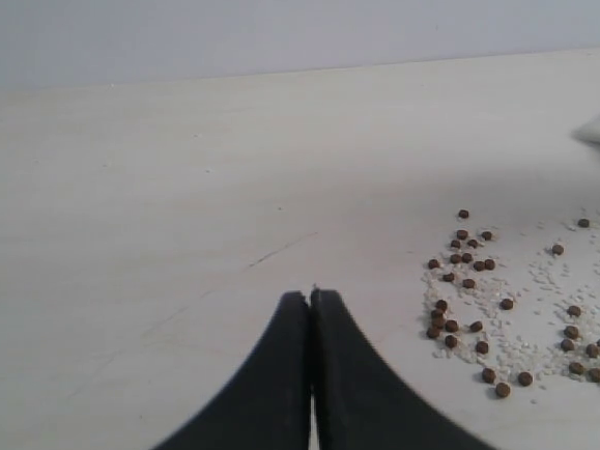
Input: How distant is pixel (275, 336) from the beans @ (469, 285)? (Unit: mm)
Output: 287
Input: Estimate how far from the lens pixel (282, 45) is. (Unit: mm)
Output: 642
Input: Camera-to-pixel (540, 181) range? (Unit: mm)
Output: 446
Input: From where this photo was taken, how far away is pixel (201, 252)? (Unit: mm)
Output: 400
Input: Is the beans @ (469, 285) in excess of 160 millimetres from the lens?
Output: Yes
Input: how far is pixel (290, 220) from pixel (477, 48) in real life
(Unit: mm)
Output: 415
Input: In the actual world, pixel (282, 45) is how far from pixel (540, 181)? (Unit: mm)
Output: 360
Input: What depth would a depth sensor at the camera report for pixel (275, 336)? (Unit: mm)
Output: 95
